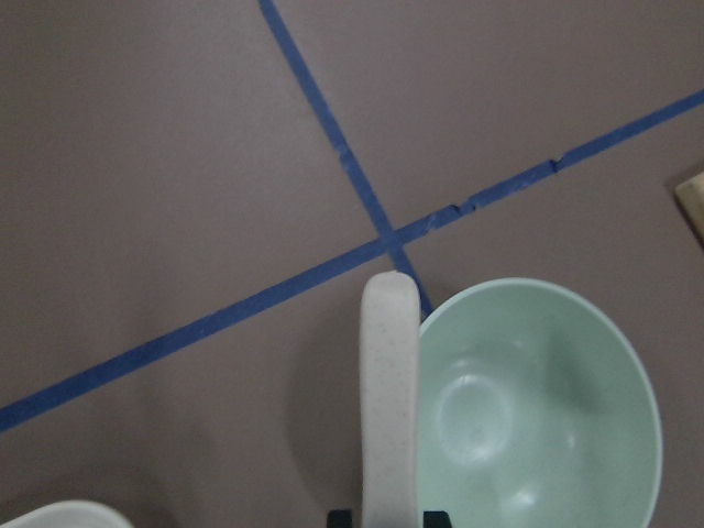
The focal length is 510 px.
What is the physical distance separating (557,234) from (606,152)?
0.262 feet

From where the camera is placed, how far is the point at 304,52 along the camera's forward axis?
1.063ft

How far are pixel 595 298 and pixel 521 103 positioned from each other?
140 millimetres

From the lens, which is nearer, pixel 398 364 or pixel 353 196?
pixel 398 364

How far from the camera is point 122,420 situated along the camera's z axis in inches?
9.75

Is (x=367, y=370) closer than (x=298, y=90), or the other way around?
(x=367, y=370)

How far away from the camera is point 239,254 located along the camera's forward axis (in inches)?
11.00

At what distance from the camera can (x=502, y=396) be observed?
0.291m

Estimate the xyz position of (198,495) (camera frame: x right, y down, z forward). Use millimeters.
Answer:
(-74, 110, 247)

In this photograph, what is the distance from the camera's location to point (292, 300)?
28.1 cm

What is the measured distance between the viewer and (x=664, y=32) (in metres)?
0.396

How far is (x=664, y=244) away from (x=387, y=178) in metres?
0.197

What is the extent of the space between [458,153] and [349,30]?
10.8 cm

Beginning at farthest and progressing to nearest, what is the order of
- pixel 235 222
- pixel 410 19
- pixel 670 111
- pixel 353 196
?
pixel 670 111
pixel 410 19
pixel 353 196
pixel 235 222

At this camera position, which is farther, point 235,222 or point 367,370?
point 235,222

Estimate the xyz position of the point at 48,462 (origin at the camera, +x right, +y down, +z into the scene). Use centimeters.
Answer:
(-14.1, 9.1, 23.6)

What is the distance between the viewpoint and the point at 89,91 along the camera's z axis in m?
0.286

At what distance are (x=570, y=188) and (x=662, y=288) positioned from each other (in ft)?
0.292

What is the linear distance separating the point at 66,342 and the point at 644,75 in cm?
42.1

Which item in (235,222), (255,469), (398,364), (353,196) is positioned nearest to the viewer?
(398,364)

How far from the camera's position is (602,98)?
368 millimetres

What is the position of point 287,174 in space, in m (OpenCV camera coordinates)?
(-0.038, -0.054, 0.300)

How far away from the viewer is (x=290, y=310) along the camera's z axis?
27.9cm
